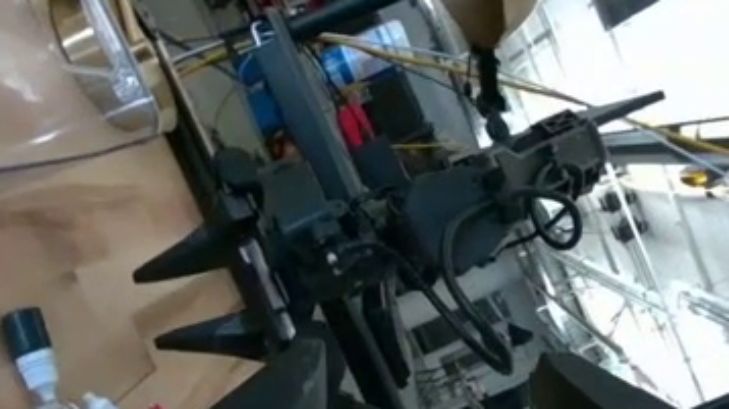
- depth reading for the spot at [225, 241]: 18 inches.
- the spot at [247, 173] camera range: 18 inches.
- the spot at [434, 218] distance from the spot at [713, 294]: 186 inches.
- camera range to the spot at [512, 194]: 16 inches.
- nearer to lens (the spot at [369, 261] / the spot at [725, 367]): The spot at [369, 261].
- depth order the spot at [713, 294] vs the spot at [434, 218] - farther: The spot at [713, 294].
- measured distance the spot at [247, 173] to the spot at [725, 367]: 187 inches.
